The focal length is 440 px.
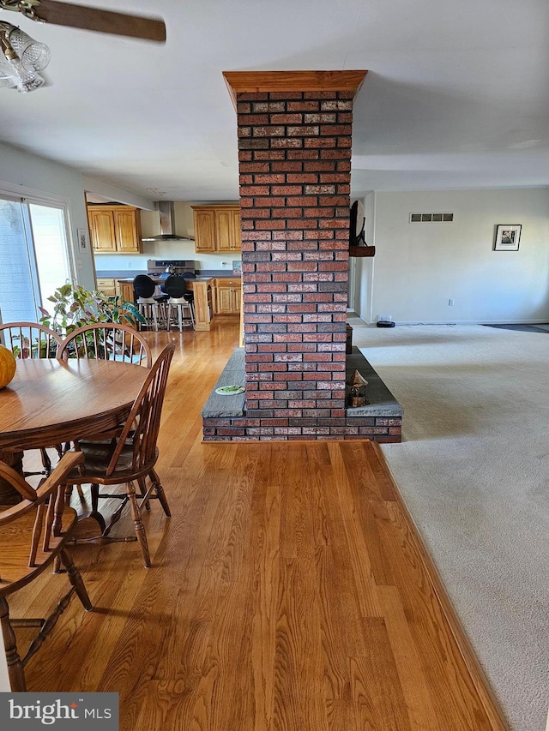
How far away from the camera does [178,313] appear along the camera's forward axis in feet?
25.1

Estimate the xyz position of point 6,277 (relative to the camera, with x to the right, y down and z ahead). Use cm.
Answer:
(-267, -88, 443)

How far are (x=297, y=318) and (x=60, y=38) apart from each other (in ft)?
6.25

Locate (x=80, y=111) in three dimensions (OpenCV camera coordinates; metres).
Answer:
(-1.39, -1.81, 3.17)

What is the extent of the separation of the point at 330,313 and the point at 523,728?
2.23 metres

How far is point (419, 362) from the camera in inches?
209

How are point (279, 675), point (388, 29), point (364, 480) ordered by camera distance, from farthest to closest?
point (364, 480)
point (388, 29)
point (279, 675)

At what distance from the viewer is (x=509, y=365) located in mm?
5102

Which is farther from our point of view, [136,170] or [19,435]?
[136,170]

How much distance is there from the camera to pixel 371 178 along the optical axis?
6.30 meters

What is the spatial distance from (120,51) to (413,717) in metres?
2.94

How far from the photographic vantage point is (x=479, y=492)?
7.99ft

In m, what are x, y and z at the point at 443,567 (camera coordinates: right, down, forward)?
(0.69, 0.83, 1.83)

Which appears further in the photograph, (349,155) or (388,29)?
(349,155)

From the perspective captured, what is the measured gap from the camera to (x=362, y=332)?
7.34 m

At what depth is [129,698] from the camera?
1289mm

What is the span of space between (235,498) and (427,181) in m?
5.95

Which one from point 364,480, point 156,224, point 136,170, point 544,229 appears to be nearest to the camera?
point 364,480

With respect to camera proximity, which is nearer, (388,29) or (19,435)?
(19,435)

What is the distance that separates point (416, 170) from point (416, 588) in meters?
5.36

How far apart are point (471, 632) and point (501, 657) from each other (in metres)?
0.11

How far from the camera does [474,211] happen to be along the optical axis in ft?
24.9

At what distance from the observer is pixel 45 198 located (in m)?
4.87
